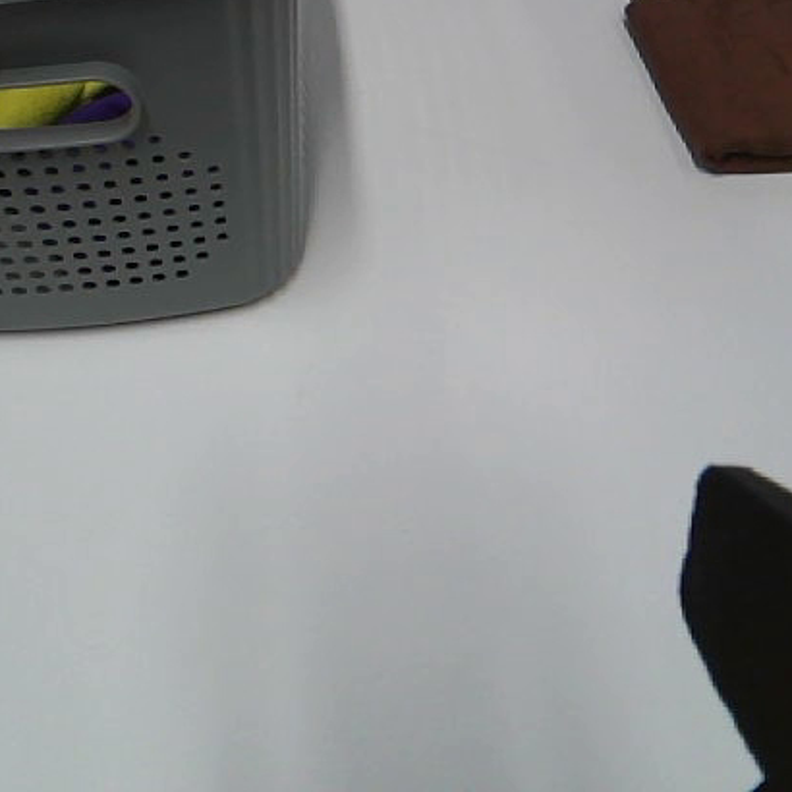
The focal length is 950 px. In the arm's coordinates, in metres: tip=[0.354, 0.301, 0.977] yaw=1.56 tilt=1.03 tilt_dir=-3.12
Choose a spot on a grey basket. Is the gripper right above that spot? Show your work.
Grey basket: at (60, 192)
Where the gripper would land: below the image
Gap right in the image ≈ -0.101 m
Gap up in the image ≈ 0.205 m
Image right, in the arm's axes = (cos(yaw), sin(yaw)) = (cos(1.56), sin(1.56)) = (0.011, 1.000)
Image up, in the arm's axes = (-sin(yaw), cos(yaw)) = (-1.000, 0.011)
Move = gap right * image right + gap up * image up = -0.101 * (0.011, 1.000) + 0.205 * (-1.000, 0.011) = (-0.206, -0.099) m
Goal = tip + move = (0.354, 0.301) + (-0.206, -0.099) = (0.148, 0.202) m
Distance to move = sqrt((-0.206)^2 + (-0.099)^2) = 0.229 m
Lined up (within 0.02 m)? 0.229 >= 0.02, so no
